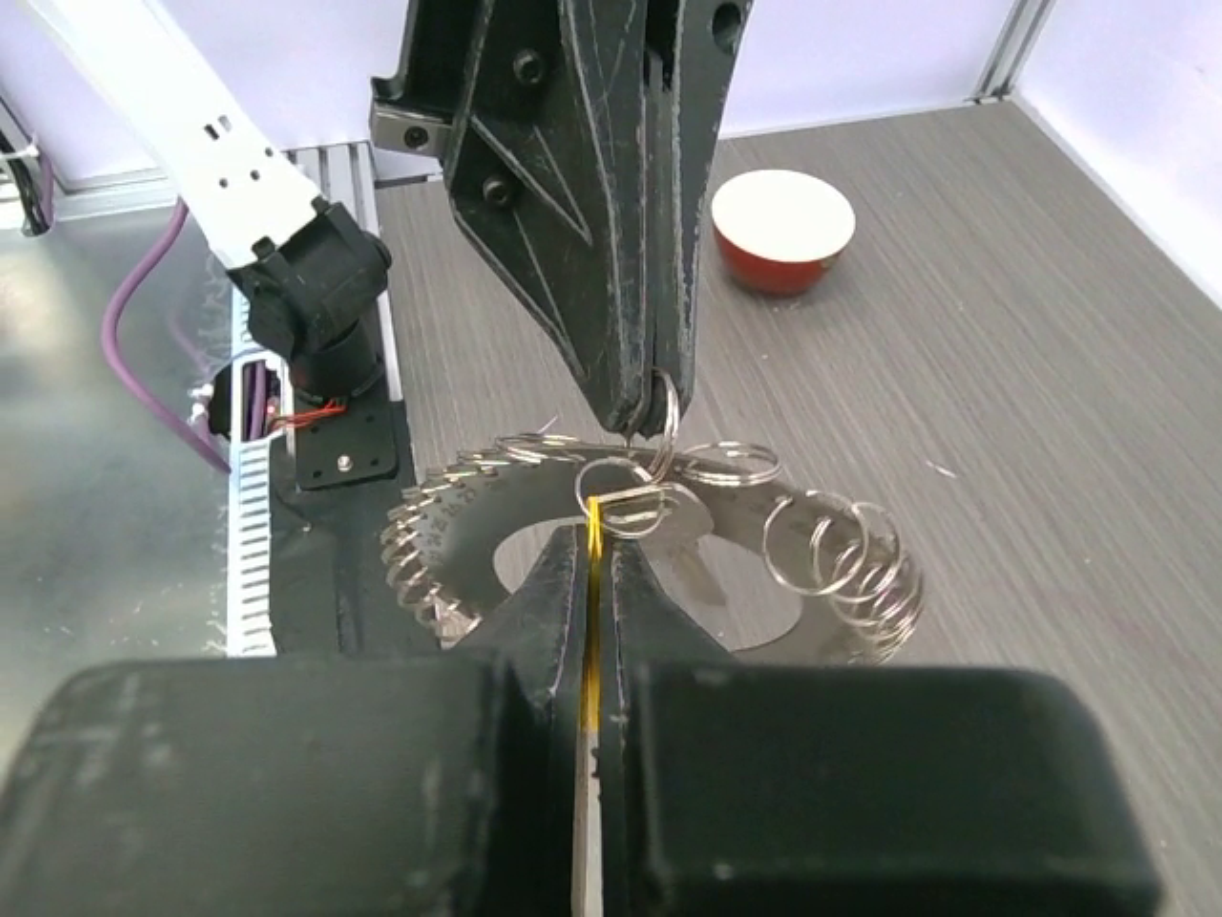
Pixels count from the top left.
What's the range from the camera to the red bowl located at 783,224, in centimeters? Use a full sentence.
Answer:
The distance from the camera to the red bowl located at 783,224 is 63.0 centimeters.
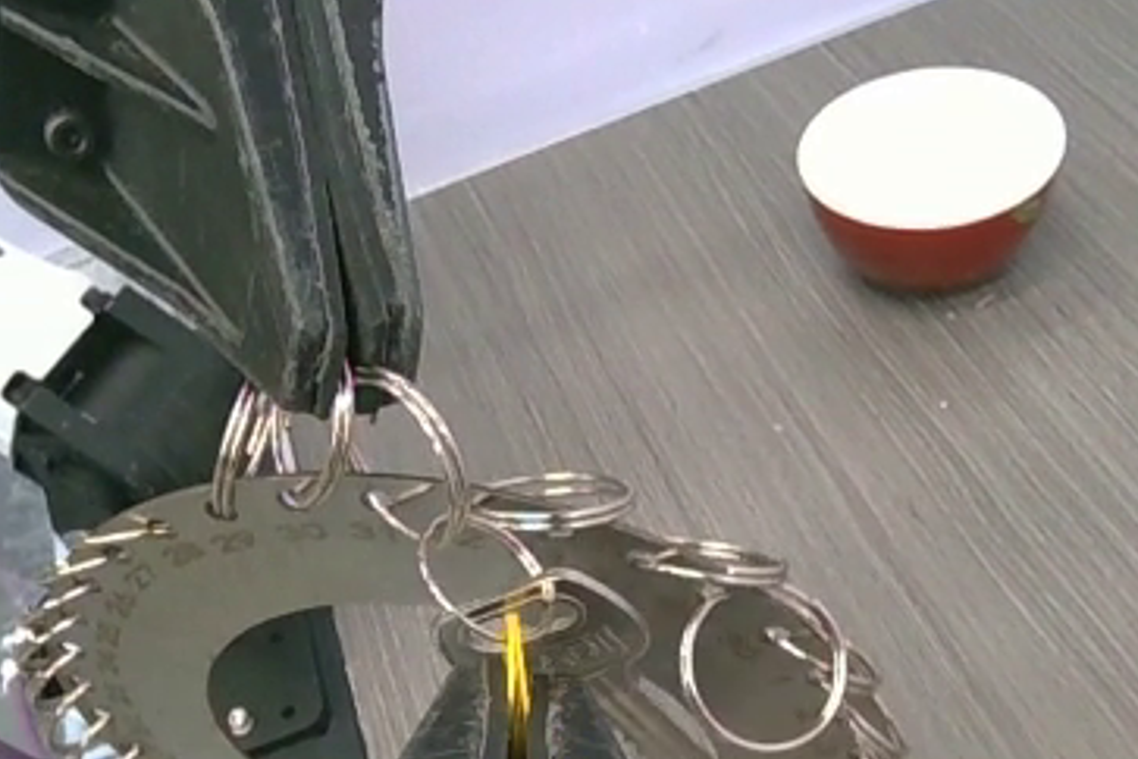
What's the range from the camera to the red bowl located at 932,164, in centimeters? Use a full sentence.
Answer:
The distance from the camera to the red bowl located at 932,164 is 57.0 centimeters.
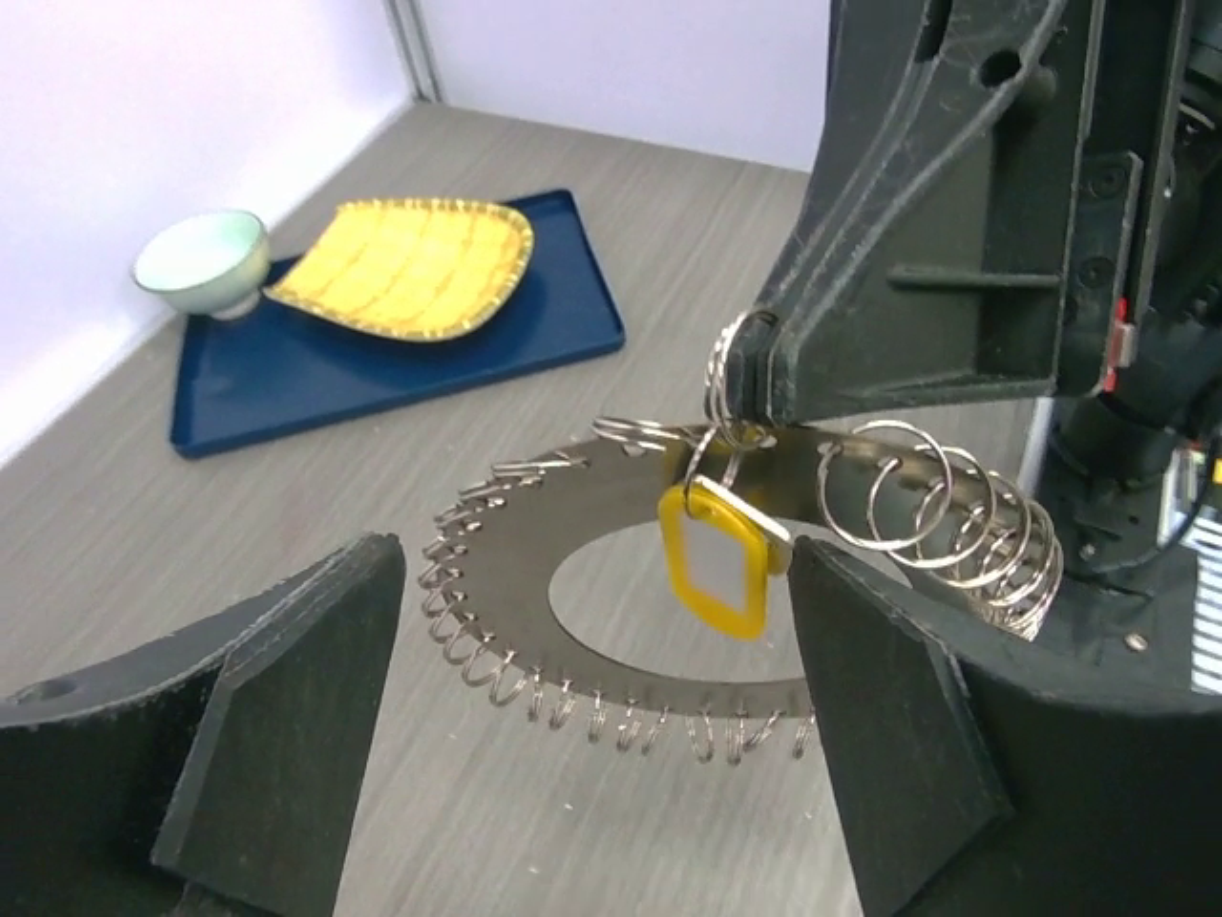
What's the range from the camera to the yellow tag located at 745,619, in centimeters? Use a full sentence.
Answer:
The distance from the camera to the yellow tag located at 745,619 is 13.3 centimeters.
